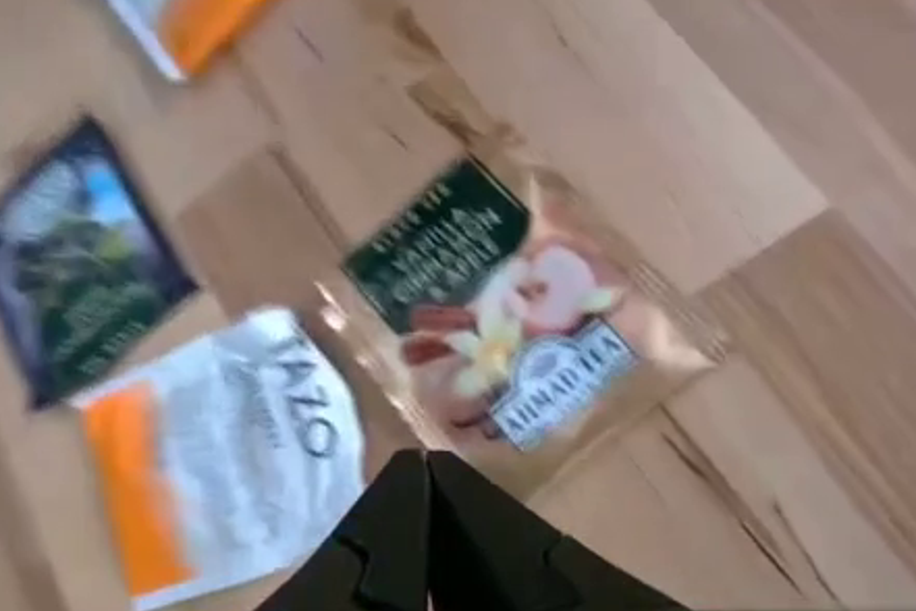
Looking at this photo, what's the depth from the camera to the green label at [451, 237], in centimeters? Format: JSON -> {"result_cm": 16.6}
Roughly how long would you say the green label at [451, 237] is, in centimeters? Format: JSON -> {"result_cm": 4.2}
